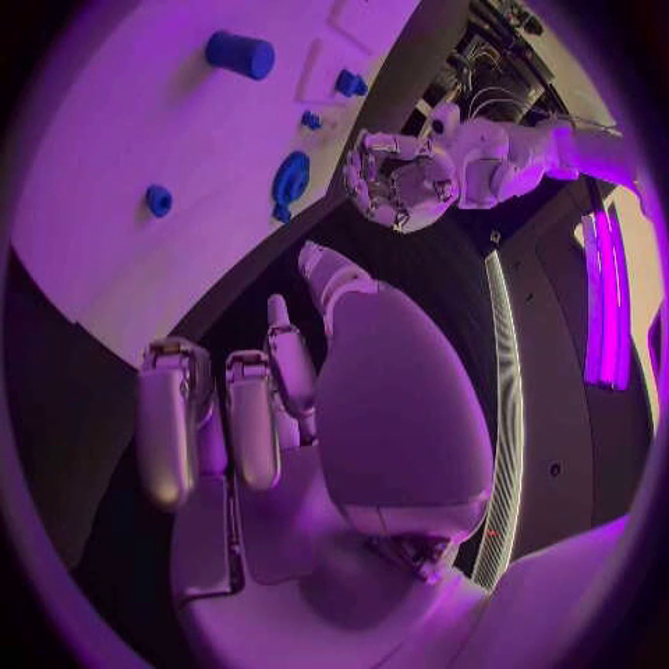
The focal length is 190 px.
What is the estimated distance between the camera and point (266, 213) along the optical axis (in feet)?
0.716

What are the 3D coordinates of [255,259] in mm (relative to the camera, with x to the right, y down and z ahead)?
(-121, -97, 286)

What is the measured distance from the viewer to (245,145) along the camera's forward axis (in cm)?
11.9

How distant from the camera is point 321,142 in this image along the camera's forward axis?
8.18 inches

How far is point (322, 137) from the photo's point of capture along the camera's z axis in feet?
0.656

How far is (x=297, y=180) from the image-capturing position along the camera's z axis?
0.656ft

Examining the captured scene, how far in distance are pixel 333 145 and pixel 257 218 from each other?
16.0cm

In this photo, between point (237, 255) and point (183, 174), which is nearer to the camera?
point (183, 174)

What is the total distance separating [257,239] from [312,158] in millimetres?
121

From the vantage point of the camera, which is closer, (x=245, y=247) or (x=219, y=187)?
(x=219, y=187)

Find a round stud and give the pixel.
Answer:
(159, 200)

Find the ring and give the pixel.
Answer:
[289, 183]

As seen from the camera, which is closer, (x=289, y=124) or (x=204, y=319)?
(x=289, y=124)

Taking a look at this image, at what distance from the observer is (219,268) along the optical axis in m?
0.196

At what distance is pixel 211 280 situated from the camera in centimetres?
19.4

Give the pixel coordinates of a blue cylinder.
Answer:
(240,55)

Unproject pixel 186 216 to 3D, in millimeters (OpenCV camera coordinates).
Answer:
(-114, -74, 112)

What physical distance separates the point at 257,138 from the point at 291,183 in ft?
0.250

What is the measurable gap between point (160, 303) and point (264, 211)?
14.7cm

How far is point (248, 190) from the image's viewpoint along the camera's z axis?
16.1cm
